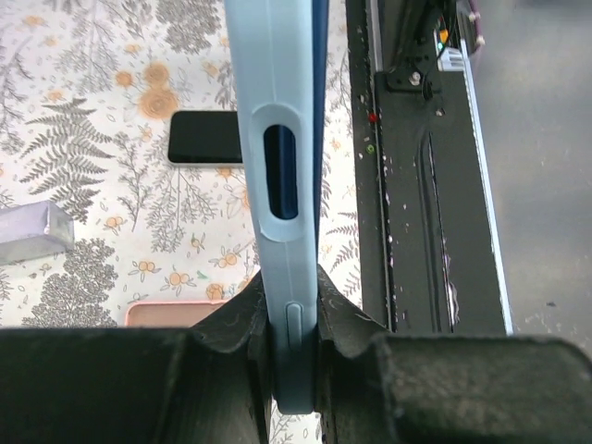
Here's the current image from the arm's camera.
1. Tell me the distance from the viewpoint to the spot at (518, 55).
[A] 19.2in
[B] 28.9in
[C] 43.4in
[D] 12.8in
[A]
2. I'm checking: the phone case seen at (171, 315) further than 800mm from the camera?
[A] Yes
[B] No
[B]
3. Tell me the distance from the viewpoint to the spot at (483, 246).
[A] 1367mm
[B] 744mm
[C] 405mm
[C]
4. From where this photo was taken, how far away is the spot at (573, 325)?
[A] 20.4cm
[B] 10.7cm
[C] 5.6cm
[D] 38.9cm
[D]
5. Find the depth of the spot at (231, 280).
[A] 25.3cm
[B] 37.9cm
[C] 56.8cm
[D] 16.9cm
[B]
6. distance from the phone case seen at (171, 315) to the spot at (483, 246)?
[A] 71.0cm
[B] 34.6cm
[B]
